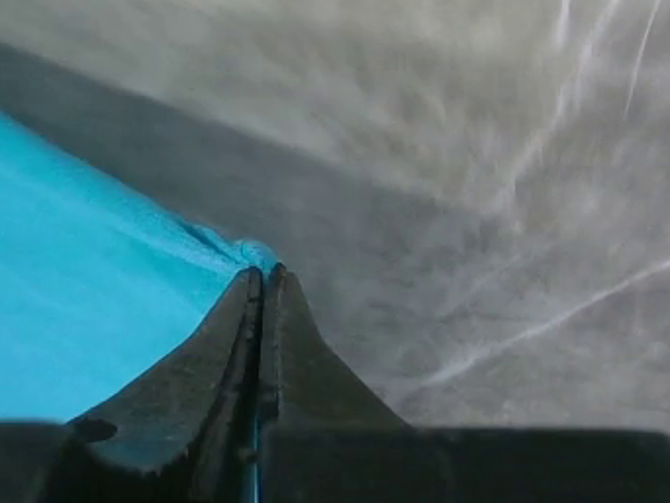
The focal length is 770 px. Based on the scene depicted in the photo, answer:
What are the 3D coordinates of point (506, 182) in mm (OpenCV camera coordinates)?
(56, -23, 254)

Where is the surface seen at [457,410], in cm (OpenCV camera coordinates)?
(4.3, 5.6, 28.3)

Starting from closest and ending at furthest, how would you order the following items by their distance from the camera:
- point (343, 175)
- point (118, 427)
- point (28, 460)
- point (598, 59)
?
point (28, 460) < point (118, 427) < point (598, 59) < point (343, 175)

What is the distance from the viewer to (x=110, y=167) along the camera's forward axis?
0.866 ft

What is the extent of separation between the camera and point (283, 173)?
0.260m

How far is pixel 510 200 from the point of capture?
256 millimetres

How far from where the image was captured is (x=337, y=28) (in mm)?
242

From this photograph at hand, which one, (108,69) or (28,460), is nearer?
(28,460)

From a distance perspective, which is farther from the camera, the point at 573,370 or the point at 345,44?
the point at 573,370

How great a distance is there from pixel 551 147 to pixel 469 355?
0.078 meters

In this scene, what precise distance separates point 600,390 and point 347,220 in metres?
0.106

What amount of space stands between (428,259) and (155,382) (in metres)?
0.182

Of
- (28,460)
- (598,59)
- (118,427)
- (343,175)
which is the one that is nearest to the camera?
(28,460)

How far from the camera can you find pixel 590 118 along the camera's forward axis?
0.801 feet

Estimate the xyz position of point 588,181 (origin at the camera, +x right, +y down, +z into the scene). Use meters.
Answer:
(0.081, -0.023, 0.251)

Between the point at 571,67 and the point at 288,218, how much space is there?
0.339ft

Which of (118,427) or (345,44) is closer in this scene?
(118,427)

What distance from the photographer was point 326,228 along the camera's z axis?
26.5 centimetres

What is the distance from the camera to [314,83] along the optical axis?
248 mm

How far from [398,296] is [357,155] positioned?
0.052 m

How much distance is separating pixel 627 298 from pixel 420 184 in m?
0.079

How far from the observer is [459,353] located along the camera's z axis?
275 mm

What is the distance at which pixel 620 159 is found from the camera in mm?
248
